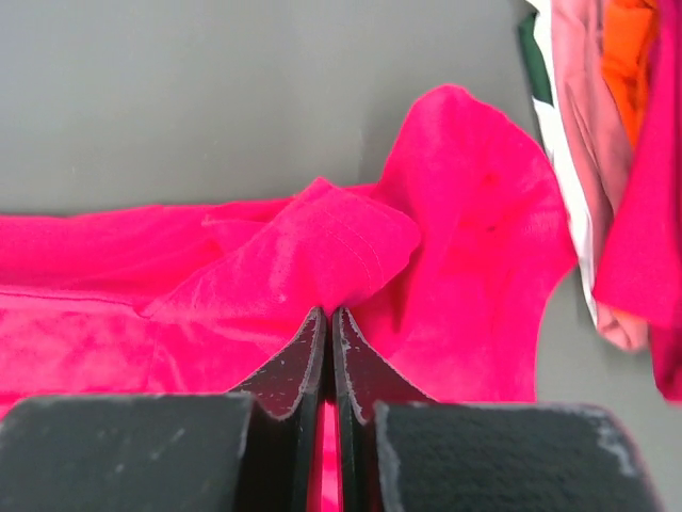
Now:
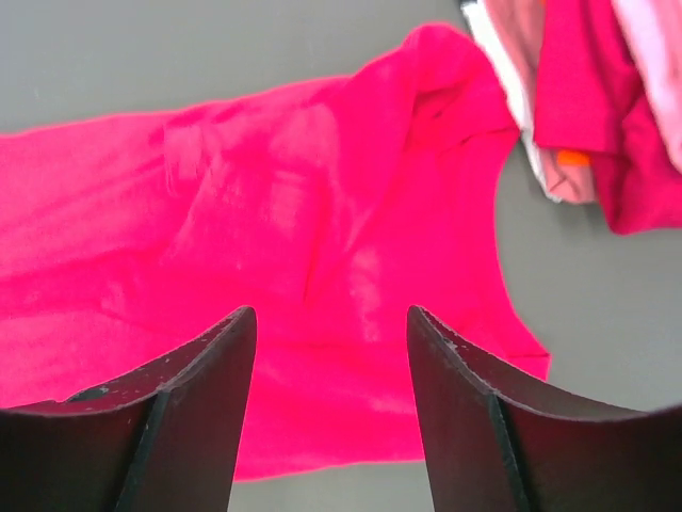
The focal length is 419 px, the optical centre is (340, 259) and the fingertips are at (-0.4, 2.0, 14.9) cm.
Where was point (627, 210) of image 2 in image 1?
[677, 380]
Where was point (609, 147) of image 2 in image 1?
[673, 323]
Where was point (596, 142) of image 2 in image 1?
[660, 316]
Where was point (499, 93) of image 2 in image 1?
[560, 211]
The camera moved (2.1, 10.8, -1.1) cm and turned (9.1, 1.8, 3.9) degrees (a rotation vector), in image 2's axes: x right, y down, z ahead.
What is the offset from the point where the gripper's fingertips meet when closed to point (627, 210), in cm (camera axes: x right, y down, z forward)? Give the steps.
Same point in image 1: (677, 380)
Lens distortion: small
Without the rotation = (677, 380) rotated by (-9.1, -1.8, -3.9) degrees = (684, 428)
Parallax in y = 428 - 210 = 218 px
Pixels from centre = 428 - 259 = 169 px
Depth = (focal length × move down - pixels from centre × move ahead) / parallax = (419 × 10.8 - 169 × (-1.1)) / 218 = (4525.2 - (-185.9)) / 218 = 4711.1 / 218 = 21.6 cm
Right of the camera = (x - centre x) × depth / focal length = (627 - 340) × 21.6 / 419 = 14.8 cm
Down from the camera = (y - centre y) × depth / focal length = (210 - 259) × 21.6 / 419 = -2.5 cm
Offset = (right, down, depth) - fingertips = (14.8, -2.5, 21.6) - (-0.4, 2.0, 14.9) = (15.2, -4.5, 6.7) cm
Between the fingers? no
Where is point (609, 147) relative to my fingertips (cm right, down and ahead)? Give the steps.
Same point in image 1: (673, 323)
Lens distortion: small
Without the rotation = (673, 323) rotated by (-9.1, -1.8, -3.9) degrees = (668, 368)
Parallax in y = 368 - 147 = 221 px
Pixels from centre = 368 - 259 = 109 px
Depth = (focal length × move down - pixels from centre × move ahead) / parallax = (419 × 10.8 - 109 × (-1.1)) / 221 = (4525.2 - (-119.9)) / 221 = 4645.1 / 221 = 21.0 cm
Right of the camera = (x - centre x) × depth / focal length = (609 - 340) × 21.0 / 419 = 13.5 cm
Down from the camera = (y - centre y) × depth / focal length = (147 - 259) × 21.0 / 419 = -5.6 cm
Offset = (right, down, depth) - fingertips = (13.5, -5.6, 21.0) - (-0.4, 2.0, 14.9) = (13.9, -7.6, 6.1) cm
Between the fingers? no
